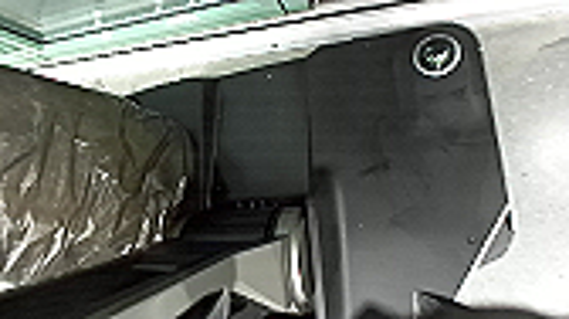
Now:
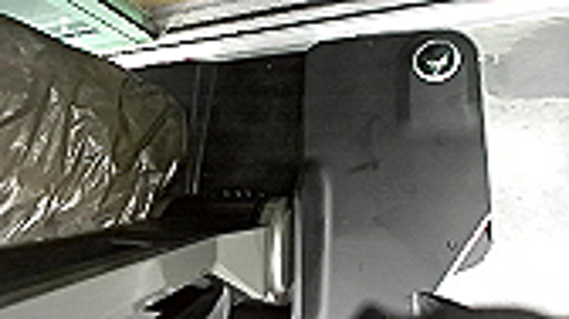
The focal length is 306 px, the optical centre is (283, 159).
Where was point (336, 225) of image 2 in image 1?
[353, 229]
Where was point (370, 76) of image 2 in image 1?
[372, 76]
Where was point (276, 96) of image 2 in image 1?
[279, 105]
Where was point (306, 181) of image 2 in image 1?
[317, 189]
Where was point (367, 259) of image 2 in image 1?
[387, 261]
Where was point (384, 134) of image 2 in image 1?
[392, 133]
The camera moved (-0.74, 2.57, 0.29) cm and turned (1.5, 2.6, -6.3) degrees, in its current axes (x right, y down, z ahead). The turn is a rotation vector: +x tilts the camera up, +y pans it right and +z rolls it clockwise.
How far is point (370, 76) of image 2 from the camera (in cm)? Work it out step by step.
Same point in image 1: (372, 76)
Lens distortion: small
Corrected for the turn = (372, 76) rotated by (-1.5, -2.6, 6.3) degrees = (365, 95)
Shift in y = 95 - 76 = 19 px
Pixels from centre = 95 - 159 = -64 px
Depth = (focal length * move down - pixels from centre * move ahead) / shift = (306 * 2.57 - (-64) * 0.29) / 19 = (786.42 - (-18.56)) / 19 = 804.98 / 19 = 42.4 cm
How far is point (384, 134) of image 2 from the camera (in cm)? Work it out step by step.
Same point in image 1: (392, 133)
Lens distortion: small
Corrected for the turn = (392, 133) rotated by (-1.5, -2.6, 6.3) degrees = (378, 153)
Shift in y = 153 - 134 = 19 px
Pixels from centre = 153 - 159 = -6 px
Depth = (focal length * move down - pixels from centre * move ahead) / shift = (306 * 2.57 - (-6) * 0.29) / 19 = (786.42 - (-1.74)) / 19 = 788.16 / 19 = 41.5 cm
